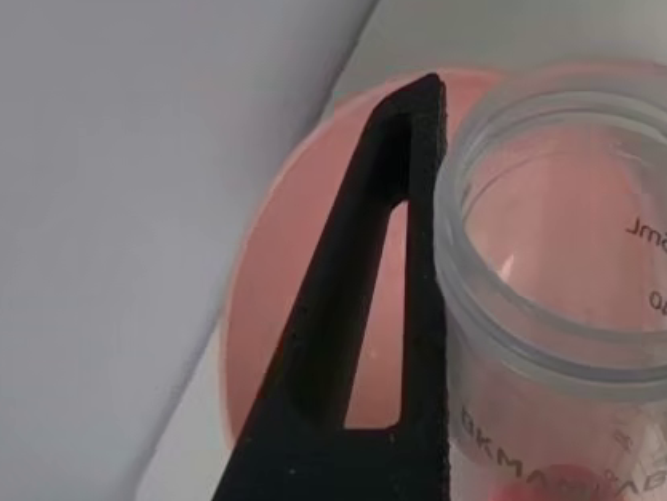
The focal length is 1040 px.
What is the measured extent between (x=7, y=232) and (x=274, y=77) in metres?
0.108

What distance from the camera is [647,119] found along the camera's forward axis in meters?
0.101

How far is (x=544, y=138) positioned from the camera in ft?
0.347

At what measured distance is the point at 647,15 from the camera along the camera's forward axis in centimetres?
32.9

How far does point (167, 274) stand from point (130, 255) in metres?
0.022

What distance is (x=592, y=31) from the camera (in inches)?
13.45

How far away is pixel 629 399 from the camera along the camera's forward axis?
0.281 ft

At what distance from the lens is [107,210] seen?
37.0 centimetres

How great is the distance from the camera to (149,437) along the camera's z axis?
44.4 centimetres

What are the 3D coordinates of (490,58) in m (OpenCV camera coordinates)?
(0.057, -0.070, 0.367)

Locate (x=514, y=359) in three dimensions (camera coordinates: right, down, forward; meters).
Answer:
(0.015, 0.009, 0.086)

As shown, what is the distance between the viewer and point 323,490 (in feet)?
0.254

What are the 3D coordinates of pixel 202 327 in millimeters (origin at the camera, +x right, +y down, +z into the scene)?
(-51, 30, 432)

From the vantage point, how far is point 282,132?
40.5 cm

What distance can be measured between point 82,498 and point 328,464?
0.376m
